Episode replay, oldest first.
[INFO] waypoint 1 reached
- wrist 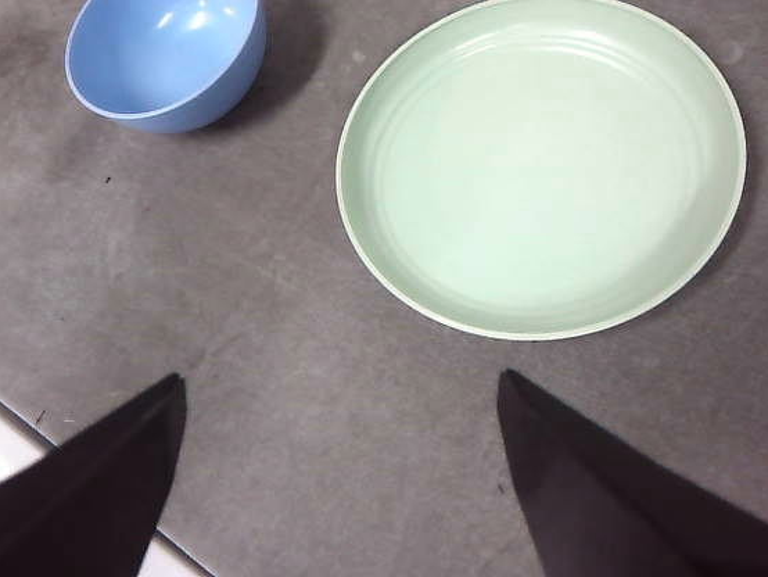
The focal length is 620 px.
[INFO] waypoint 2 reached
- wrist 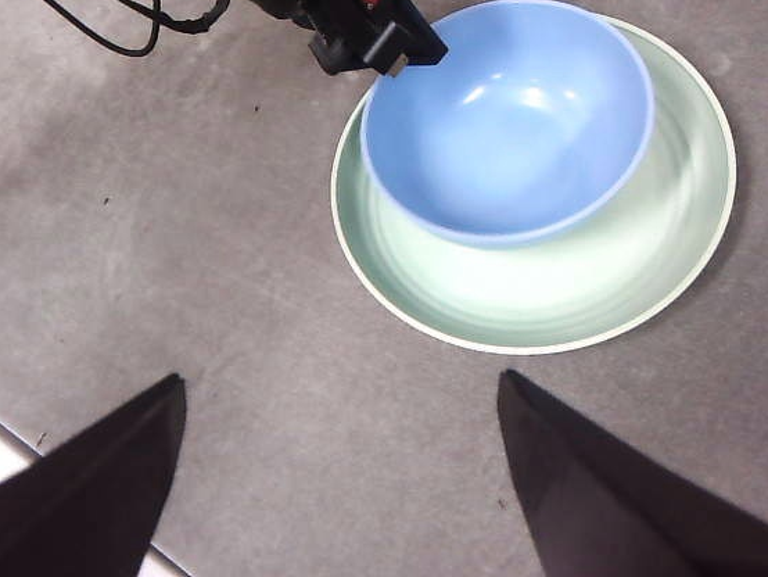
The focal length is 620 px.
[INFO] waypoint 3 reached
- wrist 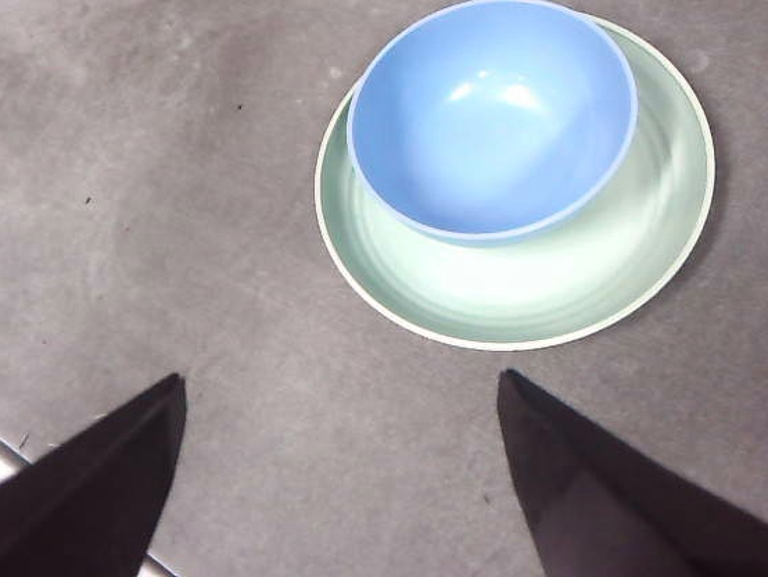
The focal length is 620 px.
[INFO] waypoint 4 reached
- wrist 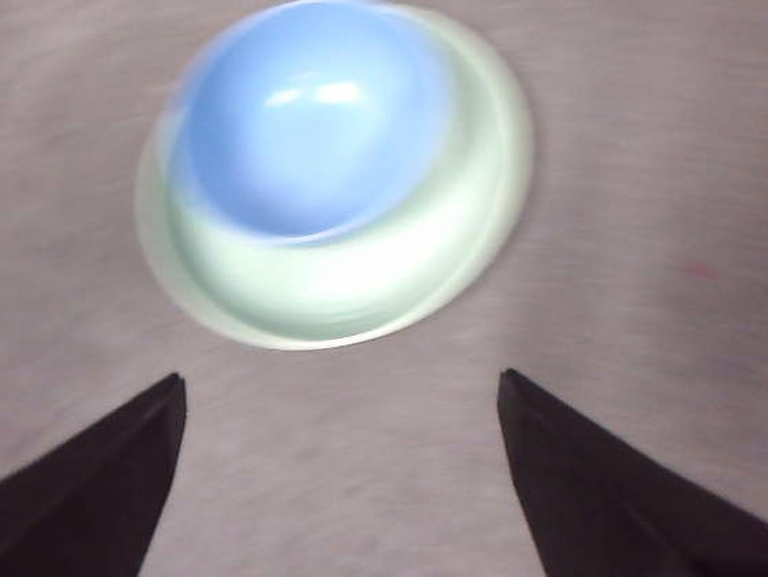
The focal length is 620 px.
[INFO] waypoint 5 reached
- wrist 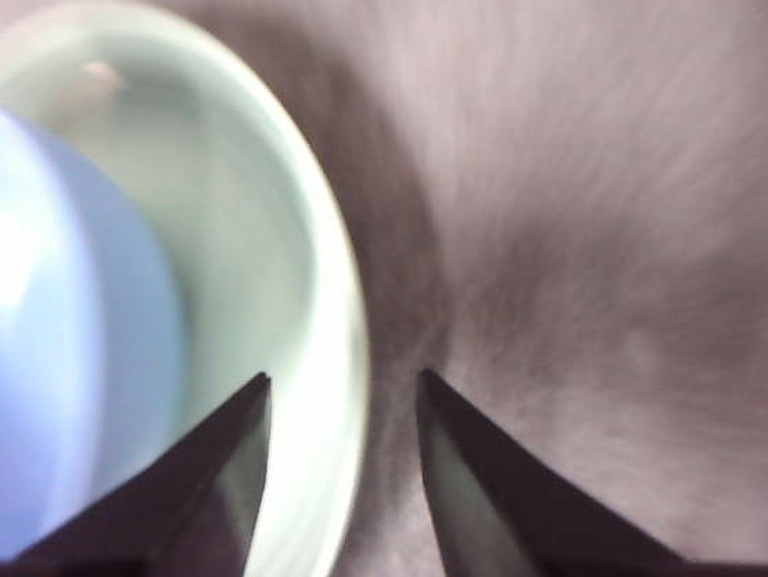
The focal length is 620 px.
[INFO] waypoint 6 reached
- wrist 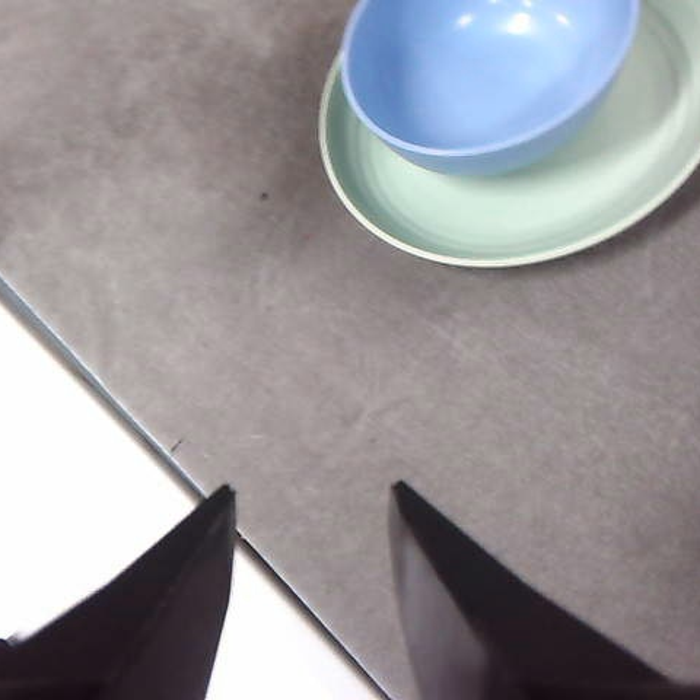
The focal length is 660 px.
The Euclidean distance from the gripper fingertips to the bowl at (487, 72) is 30.9 cm.
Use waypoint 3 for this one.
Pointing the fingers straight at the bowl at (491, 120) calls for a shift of 8.7 cm right and 0.7 cm up.
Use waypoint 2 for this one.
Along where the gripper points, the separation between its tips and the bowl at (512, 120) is 26.0 cm.
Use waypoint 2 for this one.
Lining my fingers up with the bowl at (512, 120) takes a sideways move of 9.9 cm right.
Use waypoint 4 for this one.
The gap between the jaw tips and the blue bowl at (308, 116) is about 26.9 cm.
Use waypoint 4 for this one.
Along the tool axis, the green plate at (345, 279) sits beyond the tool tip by 19.5 cm.
